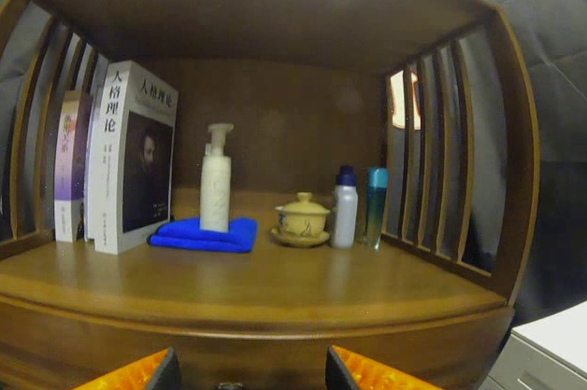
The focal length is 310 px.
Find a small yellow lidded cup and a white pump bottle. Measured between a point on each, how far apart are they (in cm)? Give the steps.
Small yellow lidded cup: at (302, 219), depth ≈ 42.2 cm
White pump bottle: at (216, 179), depth ≈ 42.6 cm
Difference across the image ≈ 13.7 cm
Depth difference = 42.6 - 42.2 = 0.4 cm
Total distance = √(difference across the image² + depth difference²) = √(13.7² + 0.4²) = 13.7 cm
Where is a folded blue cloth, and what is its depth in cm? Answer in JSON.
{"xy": [206, 235], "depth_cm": 39.7}
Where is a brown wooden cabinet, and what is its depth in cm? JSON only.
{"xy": [242, 314], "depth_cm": 21.0}
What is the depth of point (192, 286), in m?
0.260
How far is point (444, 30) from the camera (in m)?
0.262
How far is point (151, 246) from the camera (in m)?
0.388
